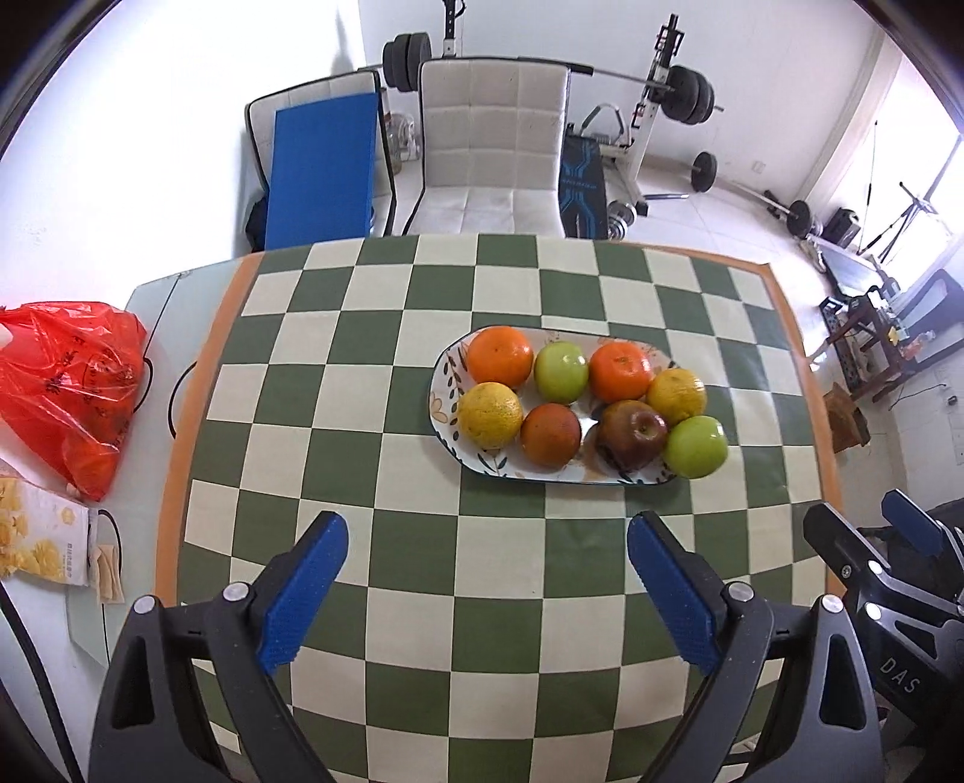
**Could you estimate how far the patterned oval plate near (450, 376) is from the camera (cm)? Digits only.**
35.7

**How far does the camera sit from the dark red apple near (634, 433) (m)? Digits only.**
0.293

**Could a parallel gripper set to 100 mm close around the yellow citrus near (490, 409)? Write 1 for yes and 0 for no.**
1

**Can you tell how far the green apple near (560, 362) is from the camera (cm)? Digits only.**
32.5

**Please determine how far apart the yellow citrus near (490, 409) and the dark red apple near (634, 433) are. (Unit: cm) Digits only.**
12.3

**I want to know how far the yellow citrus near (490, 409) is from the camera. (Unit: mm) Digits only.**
300

